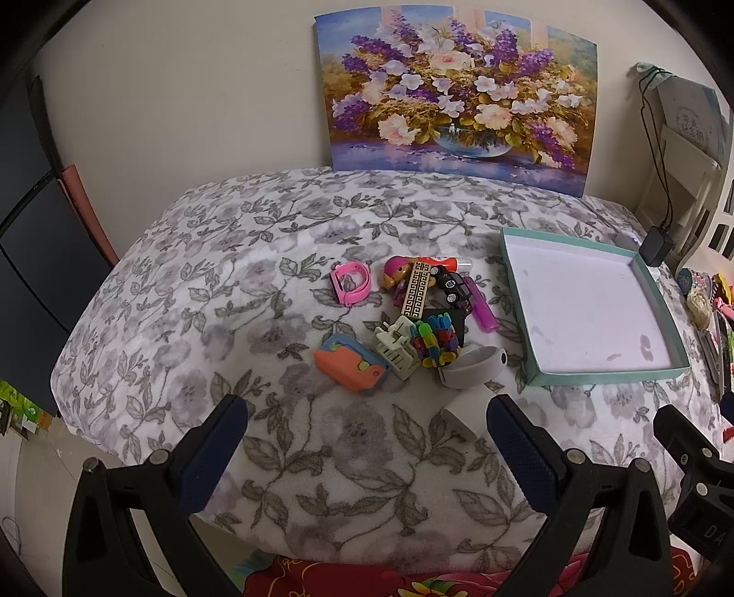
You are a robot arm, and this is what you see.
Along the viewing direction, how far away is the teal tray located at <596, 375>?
About 22.4 cm.

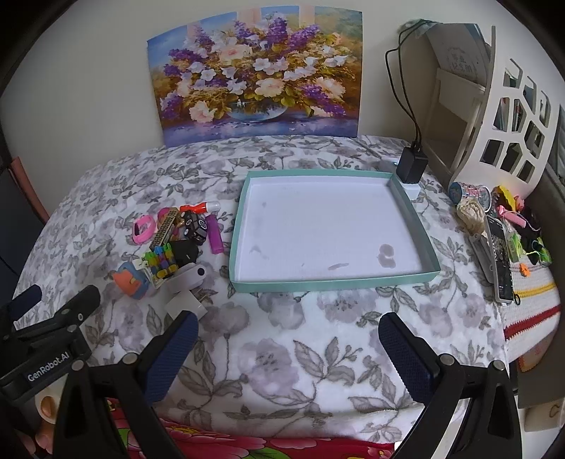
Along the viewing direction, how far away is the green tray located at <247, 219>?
About 35.7 cm.

